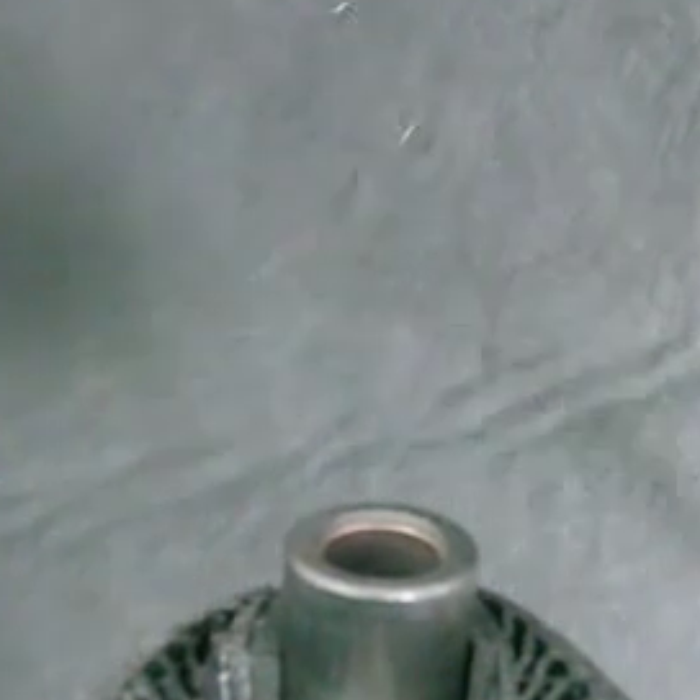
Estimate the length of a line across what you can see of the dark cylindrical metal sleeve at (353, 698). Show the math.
Actual size: about 1.9 cm
Edge pixels: (281, 698), (464, 698)
Size in the image = 464 - 281 = 183 px
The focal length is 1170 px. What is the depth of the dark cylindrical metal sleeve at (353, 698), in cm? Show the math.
Depth = focal length * actual size / size in the image = 1170 * 1.9 / 183 = 12.1 cm
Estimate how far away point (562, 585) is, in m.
0.216
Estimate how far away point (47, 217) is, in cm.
21.1
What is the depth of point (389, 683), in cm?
11.5
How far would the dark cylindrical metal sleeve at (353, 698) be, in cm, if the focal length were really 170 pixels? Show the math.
Depth = focal length * actual size / size in the image = 170 * 1.9 / 183 = 1.8 cm
